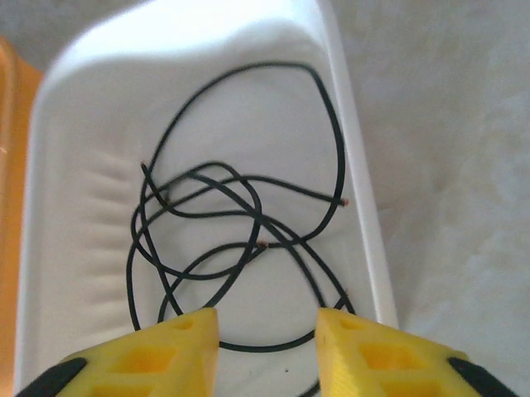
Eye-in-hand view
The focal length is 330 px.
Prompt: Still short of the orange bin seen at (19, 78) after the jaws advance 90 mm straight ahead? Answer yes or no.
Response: yes

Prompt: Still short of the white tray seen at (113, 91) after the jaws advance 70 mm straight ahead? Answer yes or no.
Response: yes

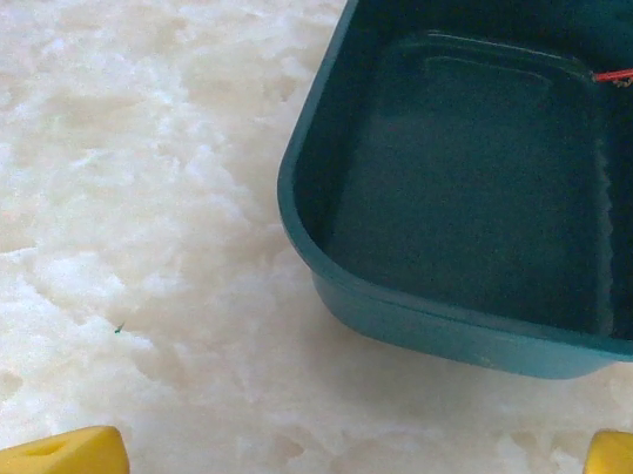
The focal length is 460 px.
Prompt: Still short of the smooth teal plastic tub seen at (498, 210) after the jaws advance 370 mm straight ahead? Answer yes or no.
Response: no

